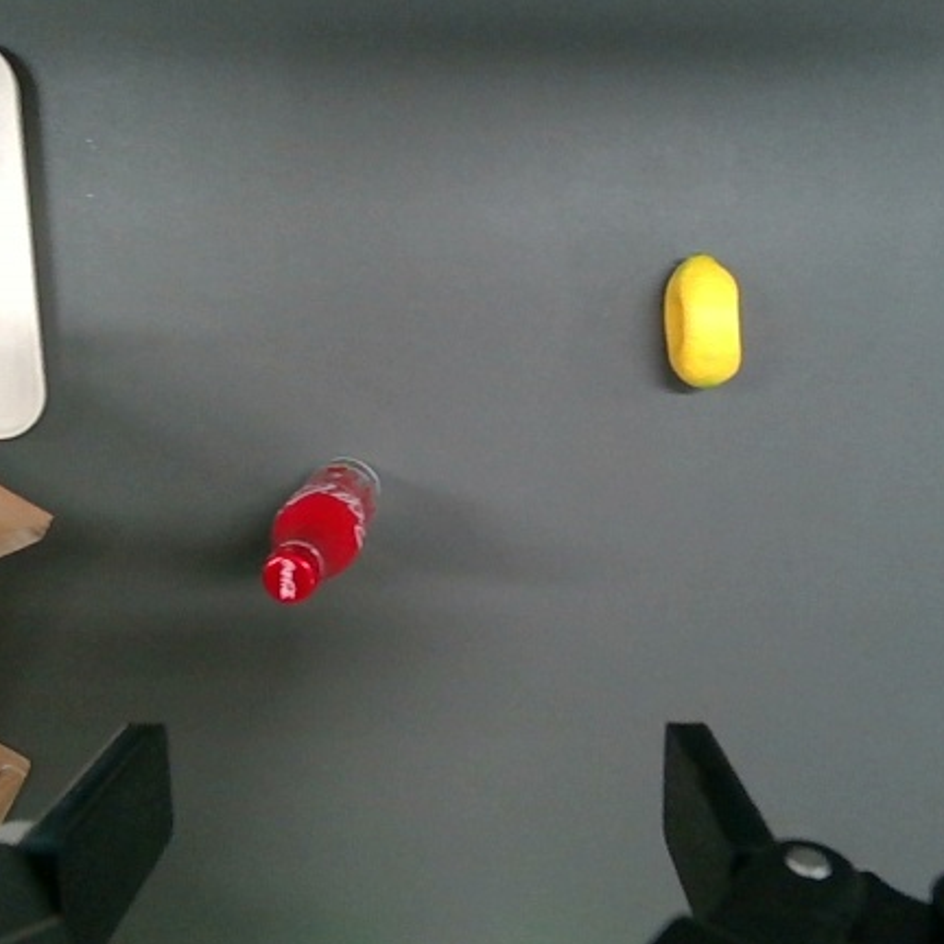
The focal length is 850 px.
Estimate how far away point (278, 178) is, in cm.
57.0
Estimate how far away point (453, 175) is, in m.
0.569
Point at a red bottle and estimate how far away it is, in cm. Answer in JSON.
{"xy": [315, 536], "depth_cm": 45.8}
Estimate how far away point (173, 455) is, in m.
0.606
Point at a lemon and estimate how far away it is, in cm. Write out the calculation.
Pixel: (704, 322)
Edges: (698, 254), (705, 387)
Apparent span = √((705 - 698)² + (387 - 254)²) = 133 px
Physical span ≈ 8.8 cm
Depth = focal length × physical span / apparent span = 850 × 8.8 / 133 = 56.2 cm
